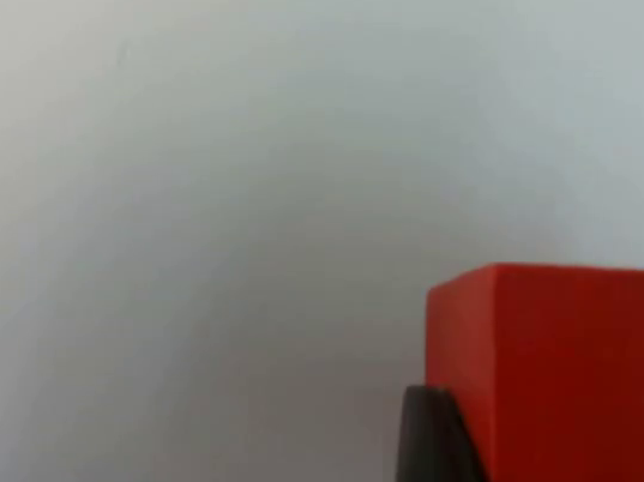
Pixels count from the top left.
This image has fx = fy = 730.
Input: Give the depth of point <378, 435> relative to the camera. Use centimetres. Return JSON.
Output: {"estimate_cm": 17.9}
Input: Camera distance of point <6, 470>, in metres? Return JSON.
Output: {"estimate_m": 0.175}
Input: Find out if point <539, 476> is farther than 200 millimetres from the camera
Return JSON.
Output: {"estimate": false}
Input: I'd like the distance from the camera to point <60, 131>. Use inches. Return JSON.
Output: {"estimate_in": 7.3}
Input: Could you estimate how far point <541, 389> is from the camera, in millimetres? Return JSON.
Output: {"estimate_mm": 90}
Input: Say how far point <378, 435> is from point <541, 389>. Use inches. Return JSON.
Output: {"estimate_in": 3.7}
